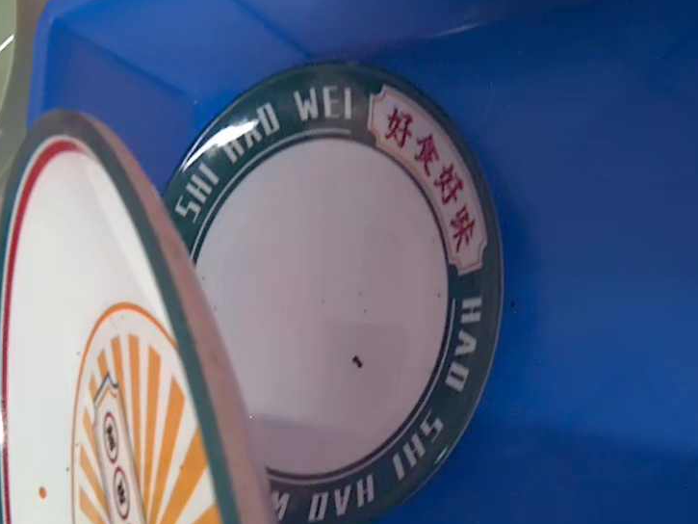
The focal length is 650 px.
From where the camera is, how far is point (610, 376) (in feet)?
0.77

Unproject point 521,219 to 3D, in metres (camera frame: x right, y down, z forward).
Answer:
(0.067, -0.014, 0.265)

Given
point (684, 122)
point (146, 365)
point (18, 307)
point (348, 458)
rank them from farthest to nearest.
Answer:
point (348, 458), point (684, 122), point (18, 307), point (146, 365)

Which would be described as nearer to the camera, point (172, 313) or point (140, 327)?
point (172, 313)

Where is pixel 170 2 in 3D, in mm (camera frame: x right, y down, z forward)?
(-80, -104, 296)

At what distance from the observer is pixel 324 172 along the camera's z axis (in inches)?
12.17

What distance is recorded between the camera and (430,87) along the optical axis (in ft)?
0.98

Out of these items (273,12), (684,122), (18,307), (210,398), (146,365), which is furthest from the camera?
(273,12)

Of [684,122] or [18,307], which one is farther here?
[684,122]

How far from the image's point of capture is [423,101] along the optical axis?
0.27 meters

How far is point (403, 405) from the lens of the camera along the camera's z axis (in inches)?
10.27

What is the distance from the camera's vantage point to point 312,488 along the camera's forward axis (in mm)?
271

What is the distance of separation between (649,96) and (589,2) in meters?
0.04

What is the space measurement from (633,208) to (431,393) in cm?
9.6

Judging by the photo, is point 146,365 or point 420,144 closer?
point 146,365

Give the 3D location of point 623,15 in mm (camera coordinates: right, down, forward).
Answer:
(100, -83, 261)

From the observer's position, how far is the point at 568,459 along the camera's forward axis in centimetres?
23.7

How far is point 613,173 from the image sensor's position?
25.1 centimetres

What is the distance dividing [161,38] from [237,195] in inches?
3.11

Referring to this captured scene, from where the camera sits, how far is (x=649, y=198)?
0.794ft

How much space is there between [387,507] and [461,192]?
117mm

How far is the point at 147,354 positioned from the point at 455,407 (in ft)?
0.45

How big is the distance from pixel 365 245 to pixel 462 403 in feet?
0.28
